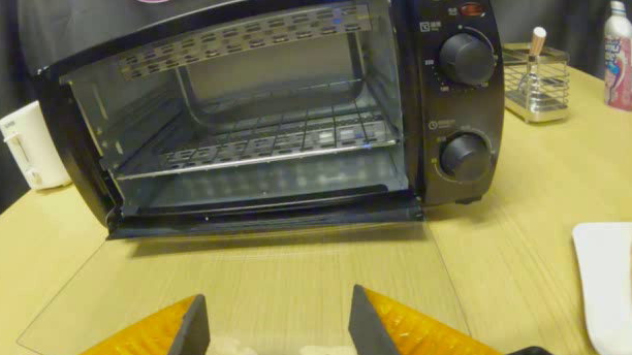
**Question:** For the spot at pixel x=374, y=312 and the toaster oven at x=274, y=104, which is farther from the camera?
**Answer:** The toaster oven at x=274, y=104

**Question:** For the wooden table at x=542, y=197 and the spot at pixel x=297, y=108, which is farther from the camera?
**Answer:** The spot at pixel x=297, y=108

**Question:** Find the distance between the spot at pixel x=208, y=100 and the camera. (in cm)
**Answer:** 42.8 cm

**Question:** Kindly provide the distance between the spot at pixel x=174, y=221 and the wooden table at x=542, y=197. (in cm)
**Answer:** 33.1 cm

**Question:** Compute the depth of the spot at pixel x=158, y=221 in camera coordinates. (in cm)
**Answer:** 26.9 cm

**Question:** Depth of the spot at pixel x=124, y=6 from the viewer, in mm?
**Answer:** 599 mm

